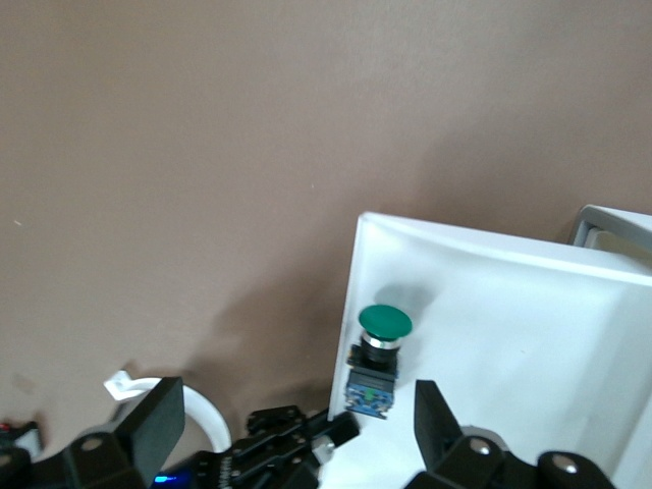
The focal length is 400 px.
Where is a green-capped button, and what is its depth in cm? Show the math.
Position in the image: (383, 321)
Endpoints: (360, 322), (411, 322)
Size in the image = 411 - 360 = 51 px
Actual size ≈ 3.7 cm
Depth = focal length * actual size / size in the image = 400 * 3.7 / 51 = 29.0 cm
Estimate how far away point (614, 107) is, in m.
0.297
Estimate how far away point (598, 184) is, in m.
0.315
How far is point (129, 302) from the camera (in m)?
0.430
